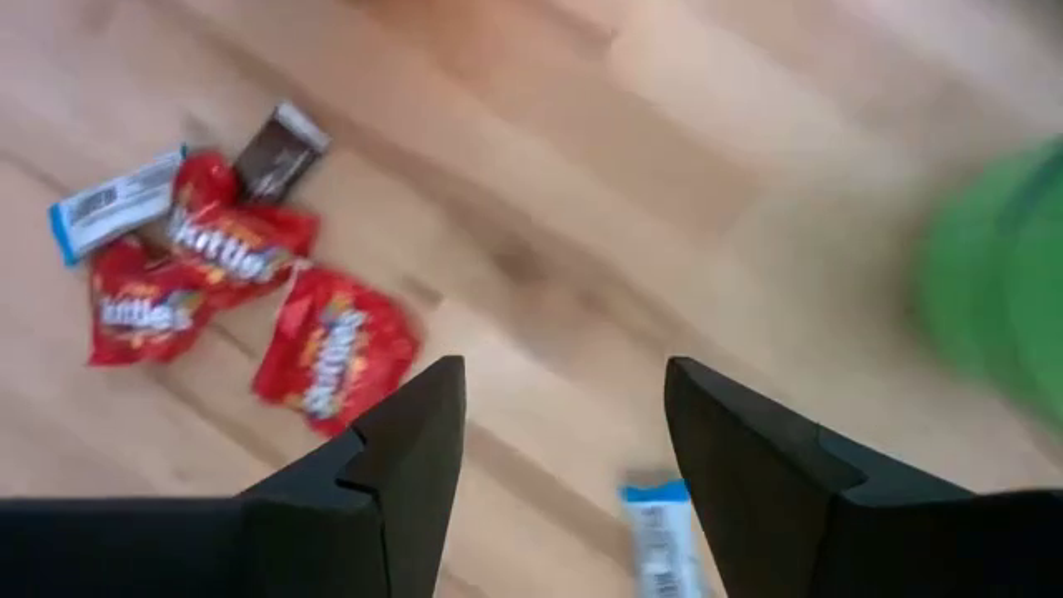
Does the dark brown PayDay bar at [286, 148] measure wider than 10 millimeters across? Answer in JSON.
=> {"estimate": true}
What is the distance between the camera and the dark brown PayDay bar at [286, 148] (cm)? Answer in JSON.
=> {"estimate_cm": 26.2}
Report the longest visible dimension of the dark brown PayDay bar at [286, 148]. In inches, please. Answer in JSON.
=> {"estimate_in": 1.9}
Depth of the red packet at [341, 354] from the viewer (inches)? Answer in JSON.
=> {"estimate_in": 10.5}
